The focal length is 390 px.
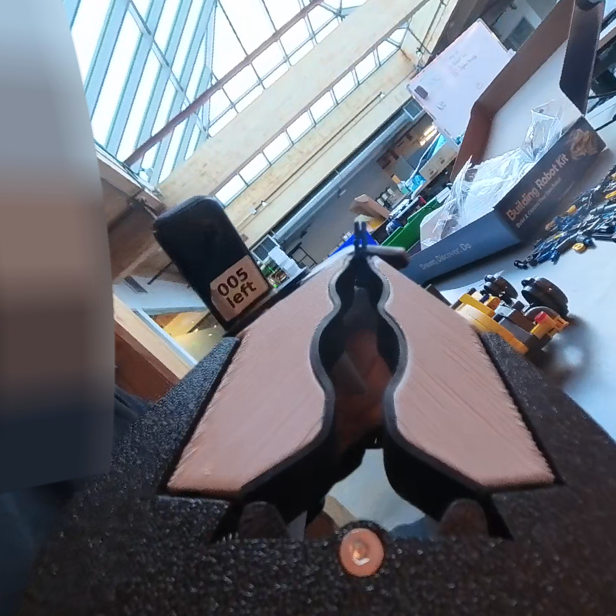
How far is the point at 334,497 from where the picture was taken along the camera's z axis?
37.5 cm

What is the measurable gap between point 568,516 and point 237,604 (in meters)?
0.048

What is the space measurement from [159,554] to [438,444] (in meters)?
0.045

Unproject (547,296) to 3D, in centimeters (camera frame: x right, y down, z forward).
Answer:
(17.3, -0.8, 26.1)

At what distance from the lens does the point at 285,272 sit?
4870 millimetres

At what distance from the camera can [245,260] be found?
0.930ft

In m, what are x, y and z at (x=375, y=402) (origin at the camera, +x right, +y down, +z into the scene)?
(0.042, 0.056, 0.231)

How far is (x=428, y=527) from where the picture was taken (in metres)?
0.242

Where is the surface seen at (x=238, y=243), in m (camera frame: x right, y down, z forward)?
(-0.044, -0.044, 0.279)

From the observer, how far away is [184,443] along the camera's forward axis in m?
0.075

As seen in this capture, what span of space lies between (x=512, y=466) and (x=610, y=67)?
146.01 inches

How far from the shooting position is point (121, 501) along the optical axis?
6.7cm

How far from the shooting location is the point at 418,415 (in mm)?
74

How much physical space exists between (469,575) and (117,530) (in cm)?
5.0

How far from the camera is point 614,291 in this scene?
0.244 meters

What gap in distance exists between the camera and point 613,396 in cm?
18.1
